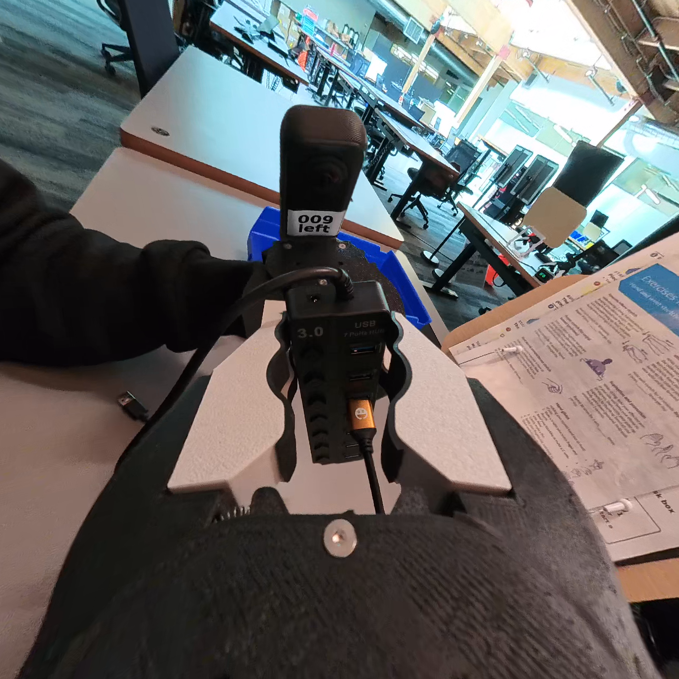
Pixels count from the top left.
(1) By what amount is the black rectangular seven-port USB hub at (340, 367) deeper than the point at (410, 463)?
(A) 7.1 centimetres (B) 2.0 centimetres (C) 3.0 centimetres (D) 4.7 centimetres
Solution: A
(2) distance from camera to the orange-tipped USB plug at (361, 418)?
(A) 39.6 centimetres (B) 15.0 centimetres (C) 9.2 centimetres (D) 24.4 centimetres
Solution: B
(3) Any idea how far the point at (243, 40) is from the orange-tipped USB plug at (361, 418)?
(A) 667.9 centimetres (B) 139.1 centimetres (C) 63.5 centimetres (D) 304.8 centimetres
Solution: D
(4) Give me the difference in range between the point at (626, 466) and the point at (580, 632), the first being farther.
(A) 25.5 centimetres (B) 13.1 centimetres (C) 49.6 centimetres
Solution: A
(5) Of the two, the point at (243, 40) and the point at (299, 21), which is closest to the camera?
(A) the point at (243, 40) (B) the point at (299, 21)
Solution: A
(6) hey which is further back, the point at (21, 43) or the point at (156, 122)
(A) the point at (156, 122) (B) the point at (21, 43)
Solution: B
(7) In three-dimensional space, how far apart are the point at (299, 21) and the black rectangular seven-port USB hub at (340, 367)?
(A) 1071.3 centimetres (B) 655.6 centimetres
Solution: B
